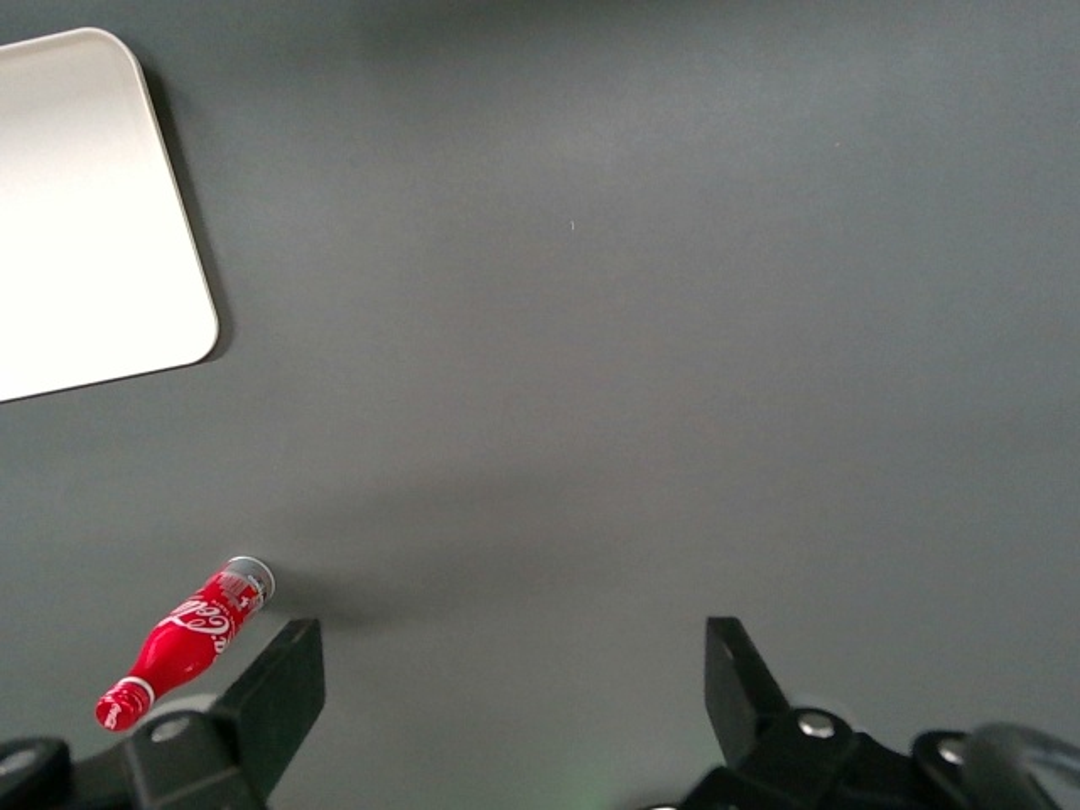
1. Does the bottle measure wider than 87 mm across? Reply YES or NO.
NO
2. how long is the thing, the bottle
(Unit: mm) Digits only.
188
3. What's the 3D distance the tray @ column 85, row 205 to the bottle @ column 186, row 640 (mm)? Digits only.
364
